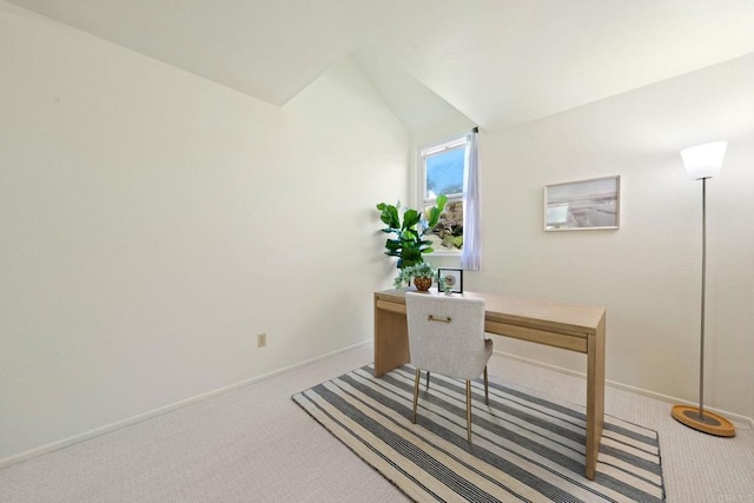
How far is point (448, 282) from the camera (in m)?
2.225
